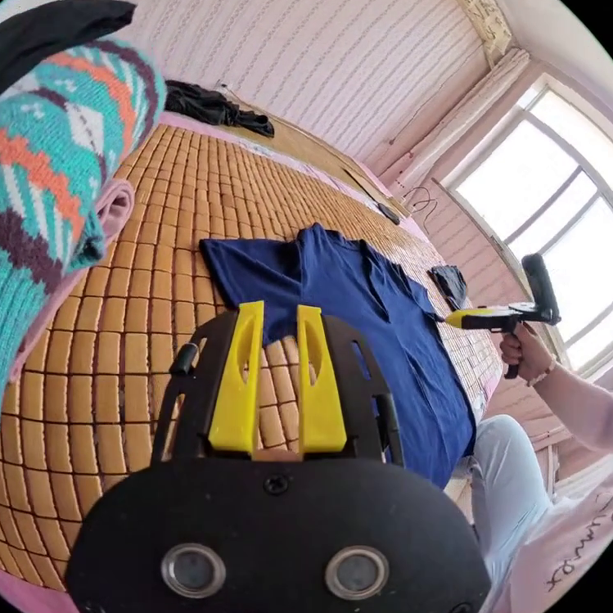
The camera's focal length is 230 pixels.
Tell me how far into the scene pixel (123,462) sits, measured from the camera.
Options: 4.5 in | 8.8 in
4.5 in
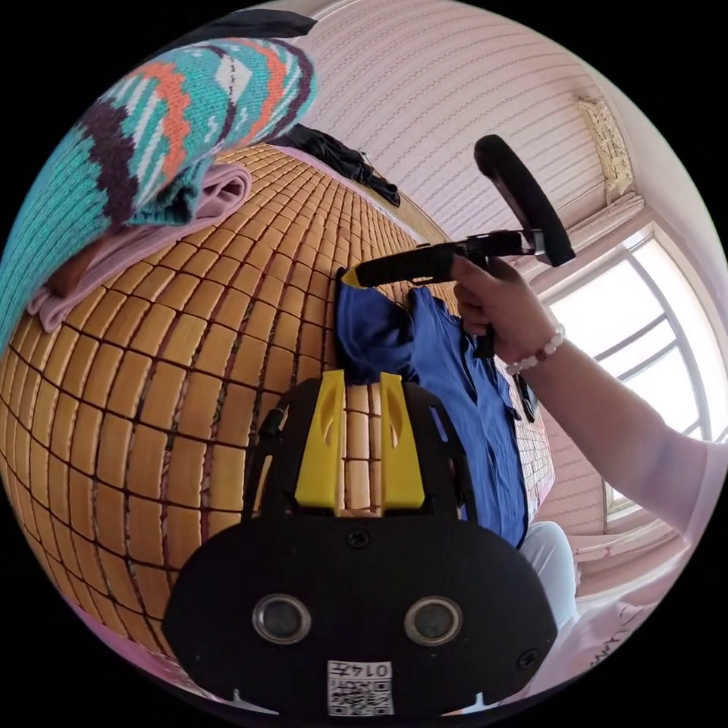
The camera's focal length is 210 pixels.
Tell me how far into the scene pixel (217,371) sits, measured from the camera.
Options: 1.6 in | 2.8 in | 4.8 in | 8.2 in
4.8 in
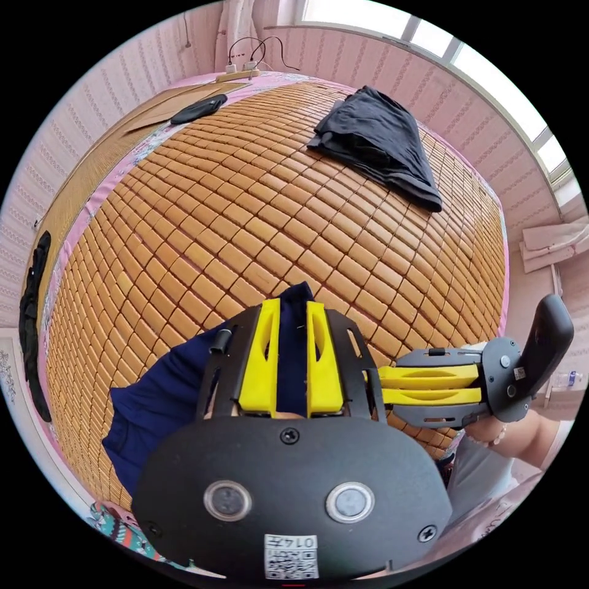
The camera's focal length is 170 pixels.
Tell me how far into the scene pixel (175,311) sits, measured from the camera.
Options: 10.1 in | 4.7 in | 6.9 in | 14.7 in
6.9 in
